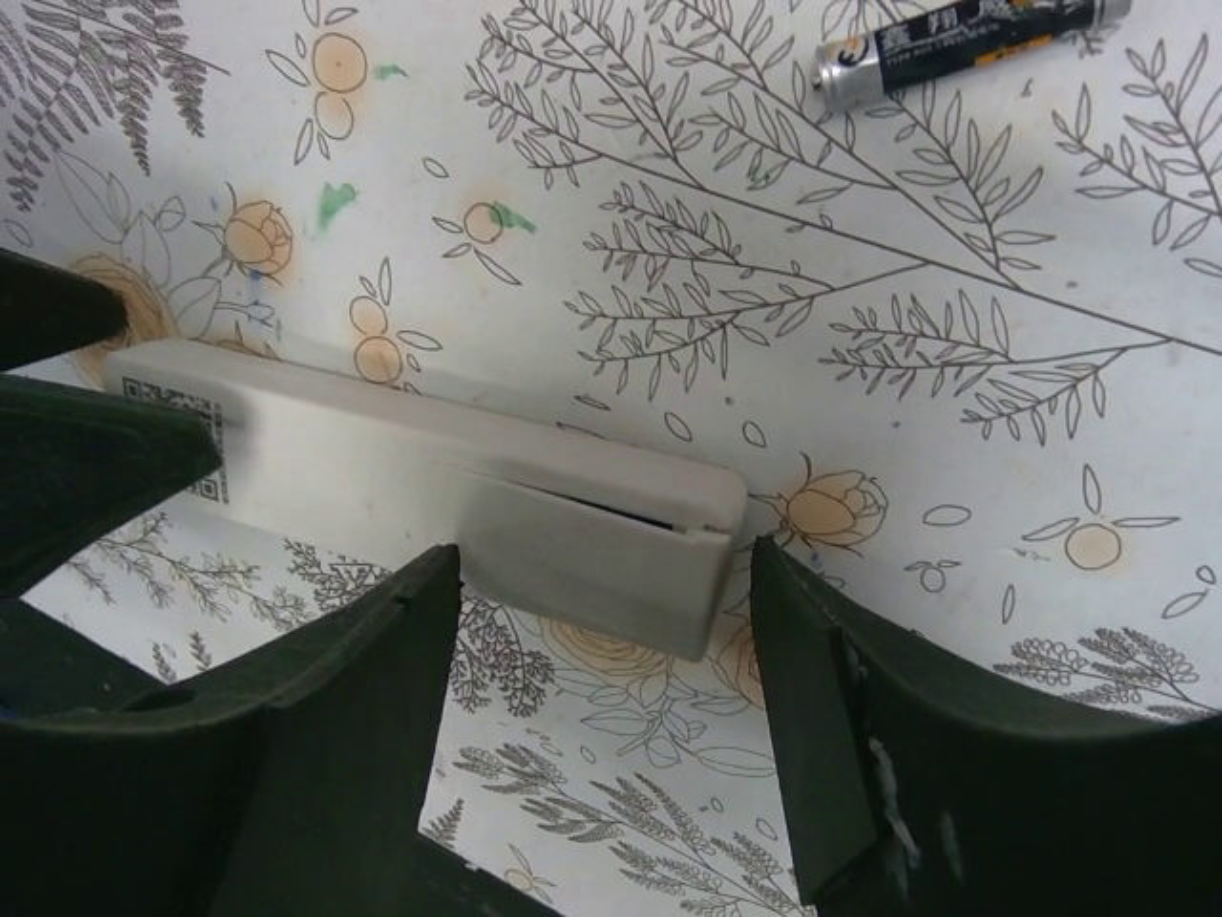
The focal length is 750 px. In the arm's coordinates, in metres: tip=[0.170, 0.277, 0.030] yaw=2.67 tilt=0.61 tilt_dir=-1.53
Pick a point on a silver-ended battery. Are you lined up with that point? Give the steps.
Silver-ended battery: at (969, 33)
Spot straight below the gripper: (604, 563)
Gap right in the image ≈ 0.054 m
Gap up in the image ≈ 0.092 m
Image right, in the arm's axes = (cos(yaw), sin(yaw)) = (cos(2.67), sin(2.67)) = (-0.891, 0.454)
Image up, in the arm's axes = (-sin(yaw), cos(yaw)) = (-0.454, -0.891)
Move = gap right × image right + gap up × image up = 0.054 × (-0.891, 0.454) + 0.092 × (-0.454, -0.891) = (-0.090, -0.057) m
Goal = tip + move = (0.170, 0.277) + (-0.090, -0.057) = (0.080, 0.220) m
Length of the move = √((-0.090)² + (-0.057)²) = 0.107 m
Lined up (within 0.02 m)? 0.107 ≥ 0.02, so no
